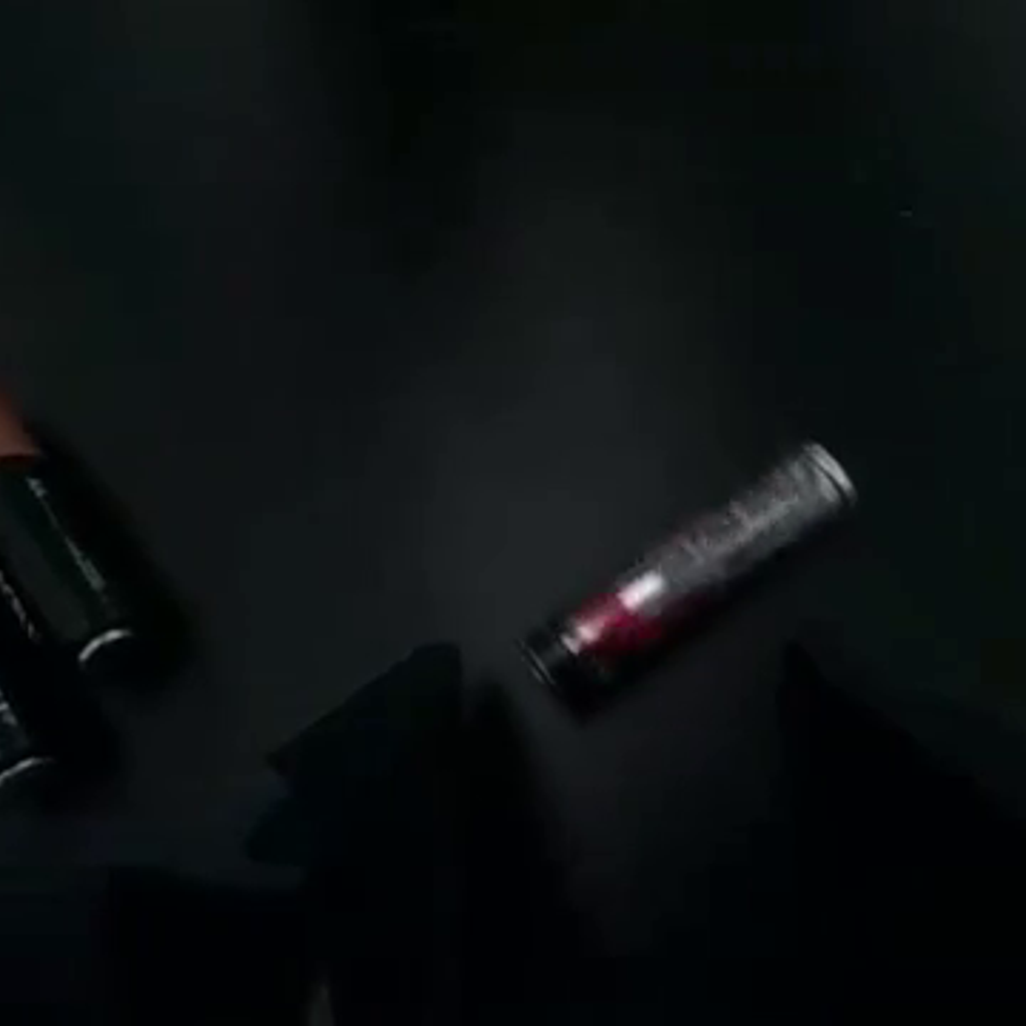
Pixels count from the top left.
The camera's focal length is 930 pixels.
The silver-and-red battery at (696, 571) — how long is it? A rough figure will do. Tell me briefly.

Estimated 44 mm.

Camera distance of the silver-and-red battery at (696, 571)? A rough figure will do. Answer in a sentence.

I'd say 108 mm.

